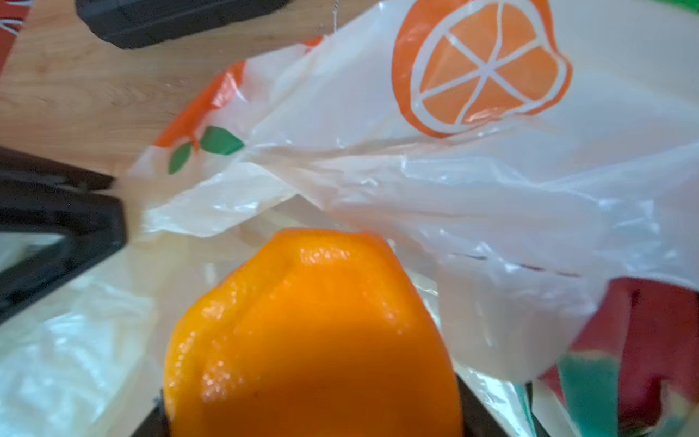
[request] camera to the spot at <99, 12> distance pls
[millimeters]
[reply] It's 339 mm away.
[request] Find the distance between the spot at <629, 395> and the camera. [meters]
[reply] About 0.149 m from the camera.
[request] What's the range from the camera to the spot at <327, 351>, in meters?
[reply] About 0.078 m.
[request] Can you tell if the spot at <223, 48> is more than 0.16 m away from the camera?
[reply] Yes.
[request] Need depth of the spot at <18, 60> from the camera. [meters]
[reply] Its depth is about 0.487 m.
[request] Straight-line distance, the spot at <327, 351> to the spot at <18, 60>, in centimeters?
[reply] Around 68.3 cm.
